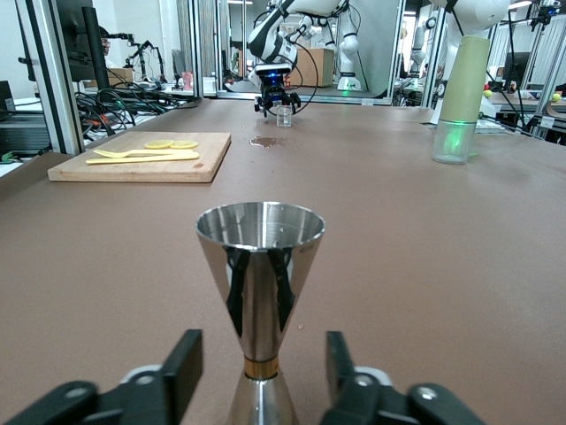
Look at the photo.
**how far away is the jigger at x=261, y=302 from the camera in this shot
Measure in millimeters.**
118 millimeters

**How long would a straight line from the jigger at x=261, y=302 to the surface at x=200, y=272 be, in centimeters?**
19.4 centimeters

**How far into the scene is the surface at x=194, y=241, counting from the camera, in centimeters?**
35.1 centimeters

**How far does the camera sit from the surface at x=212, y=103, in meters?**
1.663 meters

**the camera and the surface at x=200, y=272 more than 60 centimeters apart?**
No

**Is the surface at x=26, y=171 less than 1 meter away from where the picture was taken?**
Yes

